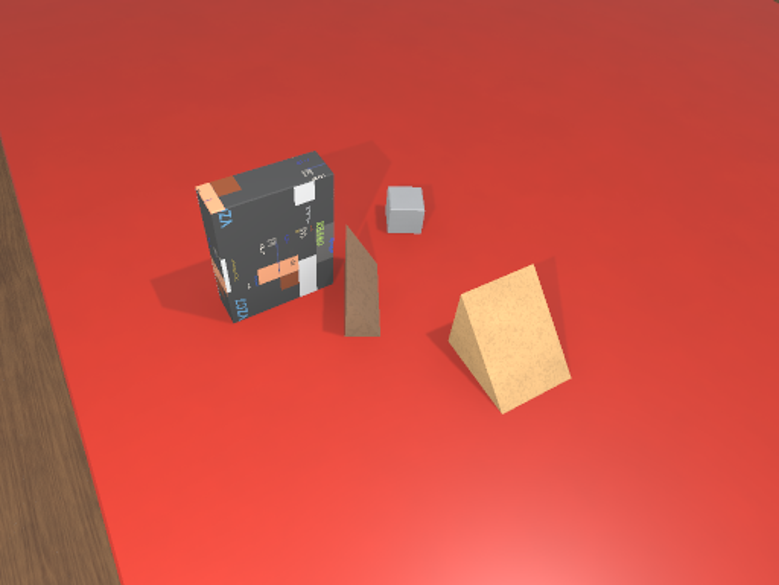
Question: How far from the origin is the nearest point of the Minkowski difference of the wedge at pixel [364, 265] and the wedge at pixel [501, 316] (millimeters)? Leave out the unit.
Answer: 56

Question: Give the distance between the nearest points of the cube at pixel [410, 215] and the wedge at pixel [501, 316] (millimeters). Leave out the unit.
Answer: 114

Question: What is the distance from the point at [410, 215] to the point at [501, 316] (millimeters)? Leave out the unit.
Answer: 143

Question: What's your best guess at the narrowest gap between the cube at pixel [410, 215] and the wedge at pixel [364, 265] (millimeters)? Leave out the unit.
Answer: 39

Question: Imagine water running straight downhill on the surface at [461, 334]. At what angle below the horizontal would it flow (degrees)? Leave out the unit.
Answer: 90

